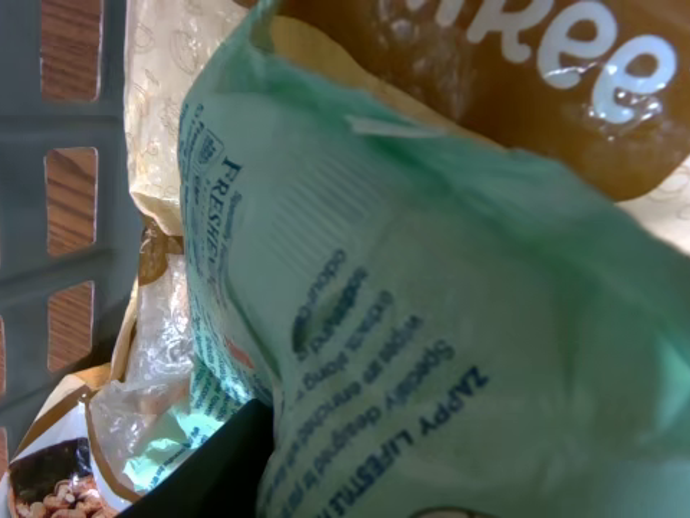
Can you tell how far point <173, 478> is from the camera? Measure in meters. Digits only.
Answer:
0.06
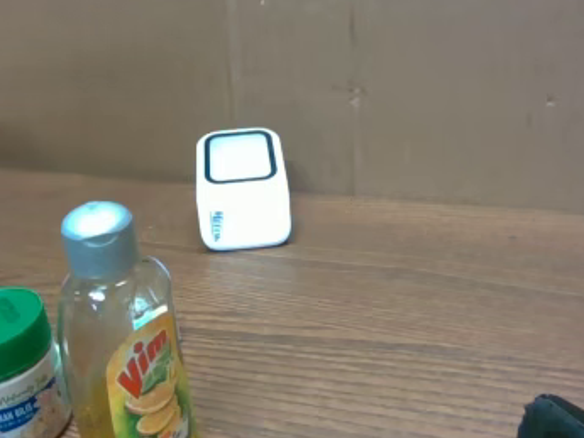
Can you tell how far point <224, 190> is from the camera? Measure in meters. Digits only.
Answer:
0.53
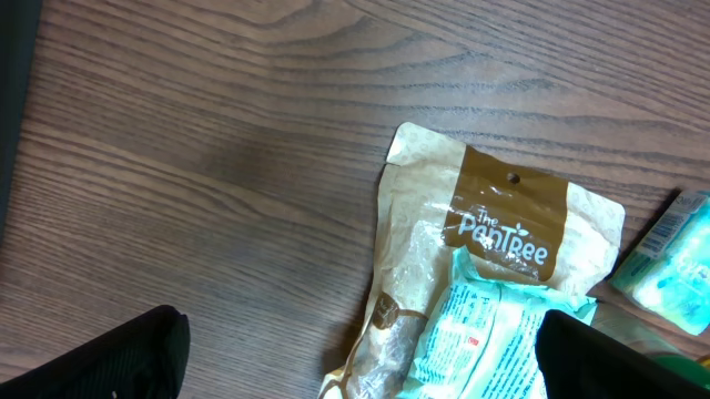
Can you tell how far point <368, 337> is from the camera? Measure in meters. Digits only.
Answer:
0.22
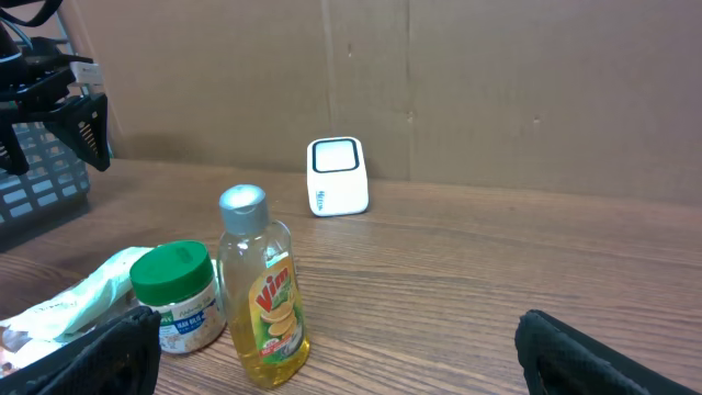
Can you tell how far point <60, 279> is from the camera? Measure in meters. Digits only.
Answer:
0.45
